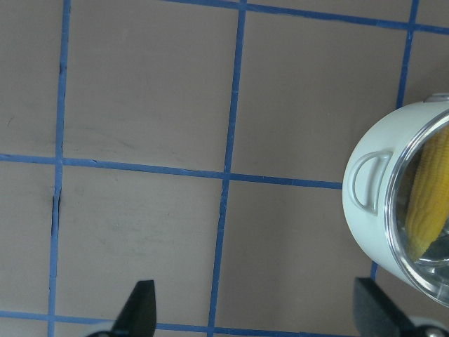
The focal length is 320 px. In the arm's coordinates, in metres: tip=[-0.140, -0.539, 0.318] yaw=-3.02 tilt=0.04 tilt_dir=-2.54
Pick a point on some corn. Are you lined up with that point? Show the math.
Corn: at (428, 213)
Spot straight below the gripper: (228, 190)
Offset right in the image ≈ 0.247 m
Offset up in the image ≈ -0.023 m
Image right, in the arm's axes = (cos(yaw), sin(yaw)) = (cos(-3.02), sin(-3.02)) = (-0.993, -0.121)
Image up, in the arm's axes = (-sin(yaw), cos(yaw)) = (0.121, -0.993)
Move = offset right × image right + offset up × image up = 0.247 × (-0.993, -0.121) + (-0.023) × (0.121, -0.993) = (-0.248, -0.007) m
Target = tip + move = (-0.140, -0.539) + (-0.248, -0.007) = (-0.388, -0.546) m
Distance to move = √((-0.248)² + (-0.007)²) = 0.248 m
Lined up (within 0.02 m)? 0.248 ≥ 0.02, so no
